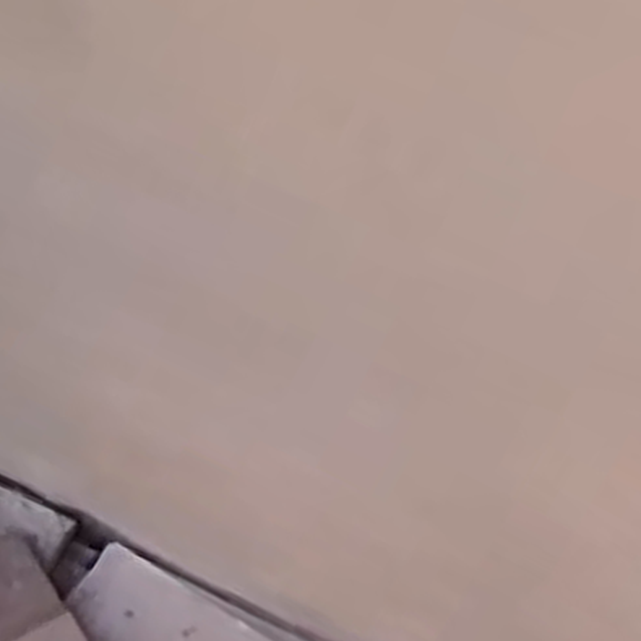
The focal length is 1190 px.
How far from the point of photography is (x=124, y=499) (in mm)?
810

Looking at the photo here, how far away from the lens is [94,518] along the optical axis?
0.85 meters

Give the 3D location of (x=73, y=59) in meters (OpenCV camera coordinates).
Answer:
(-0.117, -0.124, 0.564)

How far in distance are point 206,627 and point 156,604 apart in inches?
1.64

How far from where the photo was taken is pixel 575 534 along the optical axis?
588 mm

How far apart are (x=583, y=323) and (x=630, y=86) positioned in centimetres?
10.9

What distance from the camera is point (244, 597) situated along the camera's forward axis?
2.797 feet

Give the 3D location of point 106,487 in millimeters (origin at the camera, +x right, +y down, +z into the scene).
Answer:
(-148, 115, 810)

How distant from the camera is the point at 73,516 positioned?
0.85m

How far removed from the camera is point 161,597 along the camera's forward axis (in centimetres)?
82.5

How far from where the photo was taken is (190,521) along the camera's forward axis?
2.585 feet

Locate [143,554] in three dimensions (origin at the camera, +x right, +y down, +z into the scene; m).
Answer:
(-0.130, 0.172, 0.864)

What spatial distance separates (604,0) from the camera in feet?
1.71

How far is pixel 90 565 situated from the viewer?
33.59 inches
